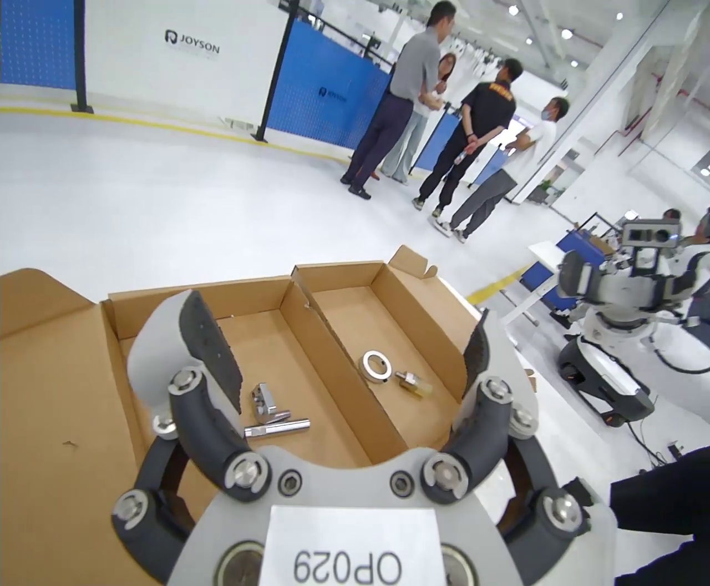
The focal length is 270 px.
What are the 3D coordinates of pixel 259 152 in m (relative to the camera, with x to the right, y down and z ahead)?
(-0.787, -1.344, 2.418)

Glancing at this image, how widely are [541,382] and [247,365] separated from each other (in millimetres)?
667

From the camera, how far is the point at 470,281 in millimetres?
2467

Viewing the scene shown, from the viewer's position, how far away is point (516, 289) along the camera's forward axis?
9.494ft

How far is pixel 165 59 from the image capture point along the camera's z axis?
1891 mm

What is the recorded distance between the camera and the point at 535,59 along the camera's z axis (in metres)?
4.35

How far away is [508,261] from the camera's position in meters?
3.43

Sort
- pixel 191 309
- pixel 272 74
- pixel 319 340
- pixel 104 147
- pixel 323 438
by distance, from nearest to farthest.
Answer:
pixel 191 309 < pixel 323 438 < pixel 319 340 < pixel 104 147 < pixel 272 74

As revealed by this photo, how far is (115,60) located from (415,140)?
2.99 m

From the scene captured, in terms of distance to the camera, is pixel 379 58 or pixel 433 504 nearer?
pixel 433 504

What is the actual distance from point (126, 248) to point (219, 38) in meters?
2.05

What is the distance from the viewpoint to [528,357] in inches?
79.36

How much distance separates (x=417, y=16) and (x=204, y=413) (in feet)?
19.85

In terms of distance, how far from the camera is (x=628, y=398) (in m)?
1.73

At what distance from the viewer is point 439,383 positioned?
0.47 meters

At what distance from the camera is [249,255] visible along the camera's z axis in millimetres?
1454

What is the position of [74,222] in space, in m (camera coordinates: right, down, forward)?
(-1.206, -0.337, 1.101)

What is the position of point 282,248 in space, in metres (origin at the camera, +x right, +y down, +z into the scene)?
(-0.380, -0.297, 1.614)

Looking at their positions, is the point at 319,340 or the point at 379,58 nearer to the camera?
the point at 319,340

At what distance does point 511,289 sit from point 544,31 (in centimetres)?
473.7

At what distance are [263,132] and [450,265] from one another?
7.579 ft

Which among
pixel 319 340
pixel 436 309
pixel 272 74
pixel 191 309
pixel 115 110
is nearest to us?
pixel 191 309

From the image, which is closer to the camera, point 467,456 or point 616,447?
point 467,456
